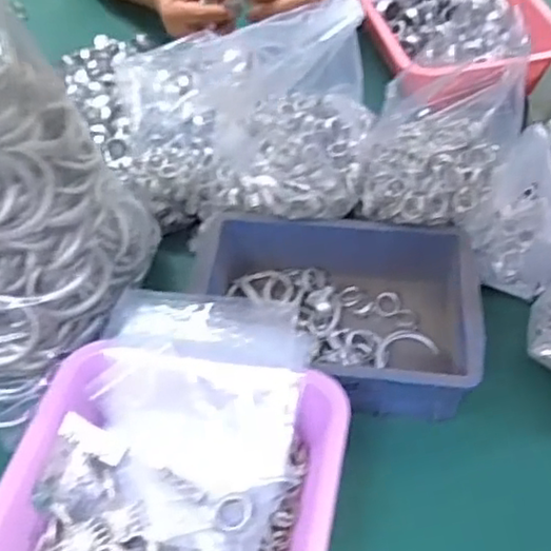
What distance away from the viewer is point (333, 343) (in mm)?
602

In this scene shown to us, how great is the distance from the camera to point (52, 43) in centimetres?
94.7

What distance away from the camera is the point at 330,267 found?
67.2 centimetres

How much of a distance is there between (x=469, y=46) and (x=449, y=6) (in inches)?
2.21

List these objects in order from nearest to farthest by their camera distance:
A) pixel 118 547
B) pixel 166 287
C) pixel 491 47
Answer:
1. pixel 118 547
2. pixel 166 287
3. pixel 491 47

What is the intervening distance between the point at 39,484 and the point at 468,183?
0.432 m

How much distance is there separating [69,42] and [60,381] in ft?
1.969

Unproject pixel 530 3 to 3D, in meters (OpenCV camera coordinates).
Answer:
(0.320, -0.338, 0.856)

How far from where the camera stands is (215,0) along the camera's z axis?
32.51 inches

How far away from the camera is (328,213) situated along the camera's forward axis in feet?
2.067

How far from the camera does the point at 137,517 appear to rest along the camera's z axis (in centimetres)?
48.1

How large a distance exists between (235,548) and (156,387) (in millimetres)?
137

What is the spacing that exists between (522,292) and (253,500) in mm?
326

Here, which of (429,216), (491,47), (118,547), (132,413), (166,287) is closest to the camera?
(118,547)

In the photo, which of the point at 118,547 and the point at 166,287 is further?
the point at 166,287

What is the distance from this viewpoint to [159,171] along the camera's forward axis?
710mm

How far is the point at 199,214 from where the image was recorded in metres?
0.710

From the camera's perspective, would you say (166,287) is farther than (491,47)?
No

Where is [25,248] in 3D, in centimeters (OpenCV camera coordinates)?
(-18.5, -1.9, 51.9)

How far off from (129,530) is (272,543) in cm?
10.2

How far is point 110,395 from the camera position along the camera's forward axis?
52.8 cm

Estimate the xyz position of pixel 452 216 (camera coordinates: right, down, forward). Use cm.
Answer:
(16.3, -5.3, 61.5)
